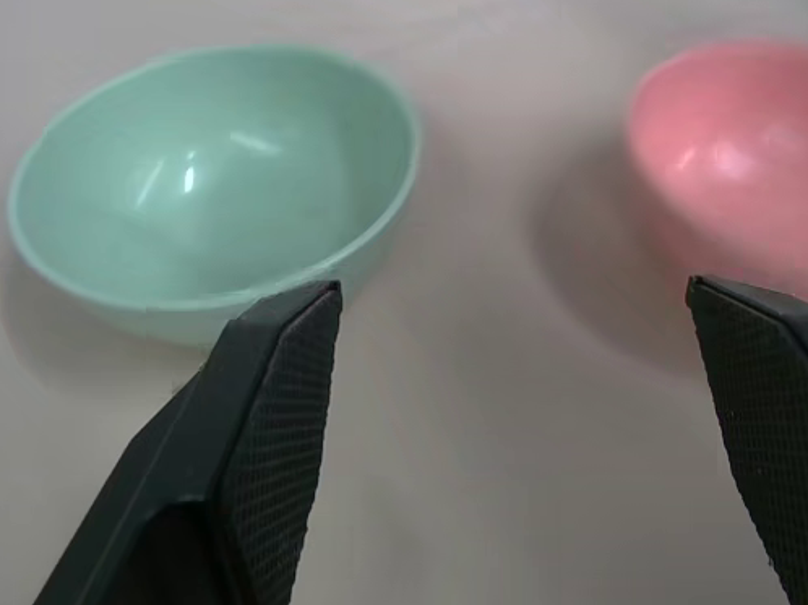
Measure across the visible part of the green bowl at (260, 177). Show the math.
Real size: about 13.5 cm
Edges: (23, 259), (418, 124)
Apparent size = sqrt((418 - 23)^2 + (259 - 124)^2) = 417 px
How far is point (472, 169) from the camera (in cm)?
29.2
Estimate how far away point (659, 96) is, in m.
0.260
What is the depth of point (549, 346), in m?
0.230
